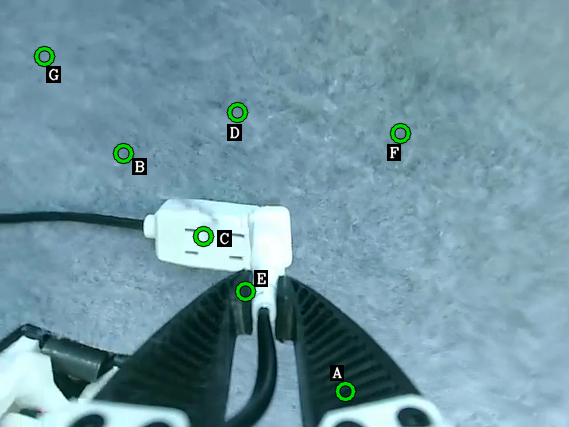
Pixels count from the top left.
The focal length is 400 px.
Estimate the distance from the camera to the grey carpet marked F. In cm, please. 18.2
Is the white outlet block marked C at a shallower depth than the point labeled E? No.
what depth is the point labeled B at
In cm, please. 19.3
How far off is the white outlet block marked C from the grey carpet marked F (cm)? 10.3
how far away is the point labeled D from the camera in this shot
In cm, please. 18.3
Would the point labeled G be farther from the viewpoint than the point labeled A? Yes.
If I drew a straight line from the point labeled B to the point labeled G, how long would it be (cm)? 5.3
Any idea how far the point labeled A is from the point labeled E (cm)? 4.7
